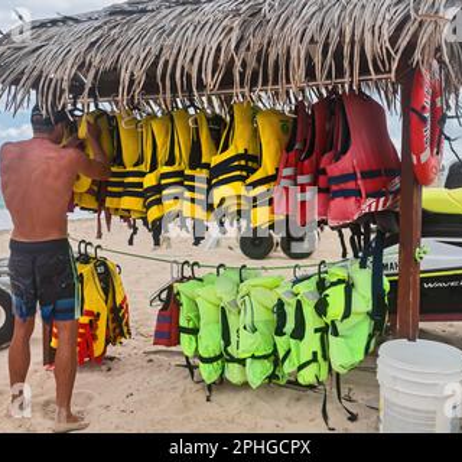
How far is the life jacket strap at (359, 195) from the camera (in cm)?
329.5
